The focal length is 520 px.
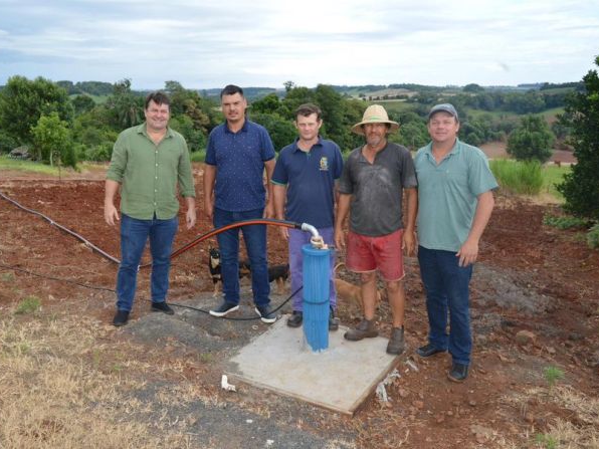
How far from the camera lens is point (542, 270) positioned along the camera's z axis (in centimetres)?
794

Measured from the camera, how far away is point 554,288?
23.1 ft

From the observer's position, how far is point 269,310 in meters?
5.16

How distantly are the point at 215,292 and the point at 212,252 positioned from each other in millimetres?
483

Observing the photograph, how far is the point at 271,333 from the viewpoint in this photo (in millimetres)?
4753

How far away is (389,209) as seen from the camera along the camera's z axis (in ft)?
13.4

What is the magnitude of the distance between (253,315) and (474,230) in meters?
2.46

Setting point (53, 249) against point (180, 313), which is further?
point (53, 249)

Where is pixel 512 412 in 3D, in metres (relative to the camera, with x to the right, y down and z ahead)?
(1.55, 1.37, 3.80)

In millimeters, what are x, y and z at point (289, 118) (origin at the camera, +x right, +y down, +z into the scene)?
(-1149, -12758, 62214)

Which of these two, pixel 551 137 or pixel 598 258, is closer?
pixel 598 258

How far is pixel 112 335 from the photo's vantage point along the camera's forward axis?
15.5 feet

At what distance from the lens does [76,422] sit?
3.39 m

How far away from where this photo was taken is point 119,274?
193 inches

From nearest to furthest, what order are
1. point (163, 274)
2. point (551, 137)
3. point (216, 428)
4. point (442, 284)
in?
point (216, 428) < point (442, 284) < point (163, 274) < point (551, 137)

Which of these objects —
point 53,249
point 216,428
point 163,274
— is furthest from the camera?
point 53,249

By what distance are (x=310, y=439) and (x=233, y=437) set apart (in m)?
0.50

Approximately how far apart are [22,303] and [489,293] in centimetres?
537

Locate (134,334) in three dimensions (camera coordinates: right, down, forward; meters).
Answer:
(-1.52, 1.01, 4.75)

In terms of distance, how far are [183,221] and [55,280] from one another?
14.2 ft

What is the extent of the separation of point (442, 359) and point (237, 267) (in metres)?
2.10

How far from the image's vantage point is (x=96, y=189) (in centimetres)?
1301

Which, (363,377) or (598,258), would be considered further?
(598,258)
